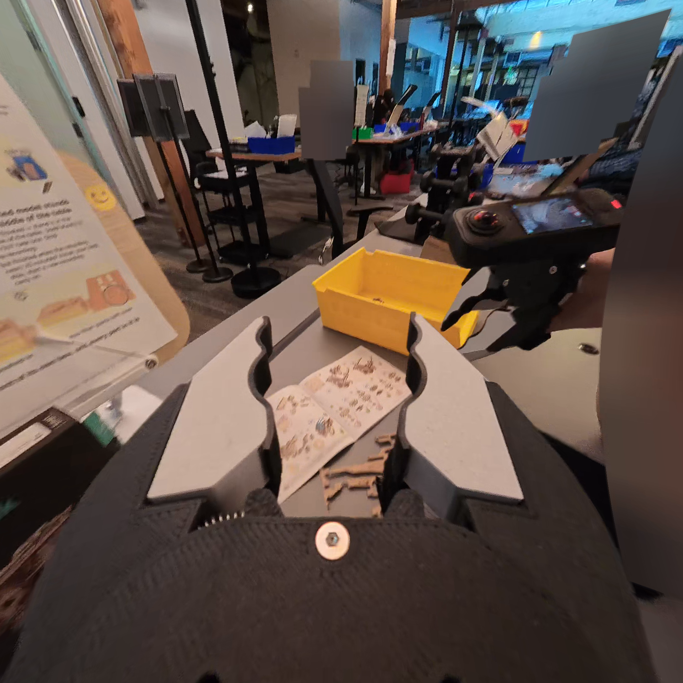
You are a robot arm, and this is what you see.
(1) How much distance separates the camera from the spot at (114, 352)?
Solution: around 308 mm
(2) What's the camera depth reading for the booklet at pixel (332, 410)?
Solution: around 440 mm
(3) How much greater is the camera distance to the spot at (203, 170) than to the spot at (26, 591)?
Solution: around 2009 mm
